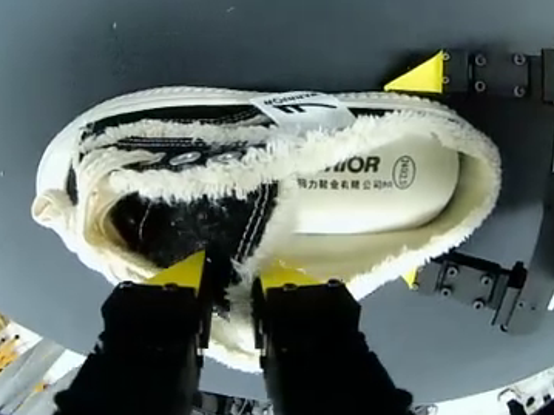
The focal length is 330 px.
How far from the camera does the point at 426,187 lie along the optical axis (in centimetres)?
15.4

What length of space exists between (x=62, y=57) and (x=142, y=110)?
0.111 metres

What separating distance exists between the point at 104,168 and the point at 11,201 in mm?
233

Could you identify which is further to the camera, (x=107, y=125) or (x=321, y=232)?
(x=321, y=232)

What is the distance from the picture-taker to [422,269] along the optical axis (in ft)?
0.504

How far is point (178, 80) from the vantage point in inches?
6.91

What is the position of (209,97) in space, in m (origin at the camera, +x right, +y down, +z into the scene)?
(-0.033, -0.053, 0.151)

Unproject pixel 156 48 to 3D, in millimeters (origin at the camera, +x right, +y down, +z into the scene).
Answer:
(-72, -94, 169)

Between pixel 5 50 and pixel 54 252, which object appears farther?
pixel 54 252

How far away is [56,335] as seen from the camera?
0.315m

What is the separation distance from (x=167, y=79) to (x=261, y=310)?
0.150 m

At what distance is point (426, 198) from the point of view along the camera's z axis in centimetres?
15.6

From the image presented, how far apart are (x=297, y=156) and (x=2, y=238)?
1.179ft

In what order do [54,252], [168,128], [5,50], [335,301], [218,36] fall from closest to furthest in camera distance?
[335,301] → [168,128] → [218,36] → [5,50] → [54,252]

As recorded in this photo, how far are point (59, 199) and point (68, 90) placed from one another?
0.348ft

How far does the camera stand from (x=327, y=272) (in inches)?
5.71

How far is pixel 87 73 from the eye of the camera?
0.596 feet

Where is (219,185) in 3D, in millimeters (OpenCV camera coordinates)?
(-16, -6, 90)

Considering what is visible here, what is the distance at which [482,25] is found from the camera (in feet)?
0.453

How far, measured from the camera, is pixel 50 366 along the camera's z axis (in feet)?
3.869

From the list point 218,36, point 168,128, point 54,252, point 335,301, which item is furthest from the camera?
point 54,252

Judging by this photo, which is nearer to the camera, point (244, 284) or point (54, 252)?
point (244, 284)

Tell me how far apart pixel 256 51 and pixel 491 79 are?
0.407ft
